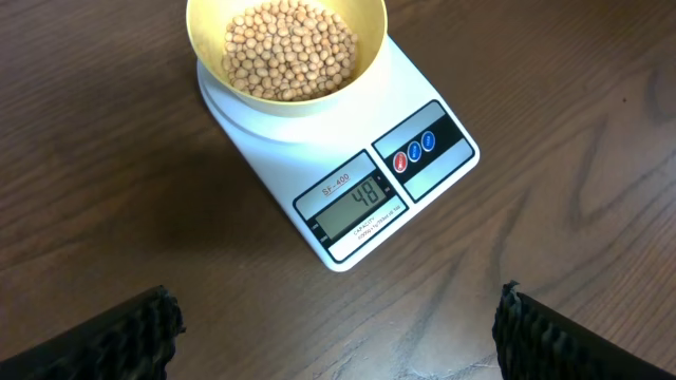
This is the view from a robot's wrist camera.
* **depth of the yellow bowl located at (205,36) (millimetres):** 203
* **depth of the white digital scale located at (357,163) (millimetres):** 249
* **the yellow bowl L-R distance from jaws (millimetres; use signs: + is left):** 81
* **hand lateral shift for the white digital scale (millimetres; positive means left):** -12
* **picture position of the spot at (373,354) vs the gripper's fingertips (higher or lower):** lower
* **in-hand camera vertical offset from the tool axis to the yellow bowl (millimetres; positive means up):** 66
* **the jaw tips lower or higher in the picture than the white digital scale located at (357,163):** lower
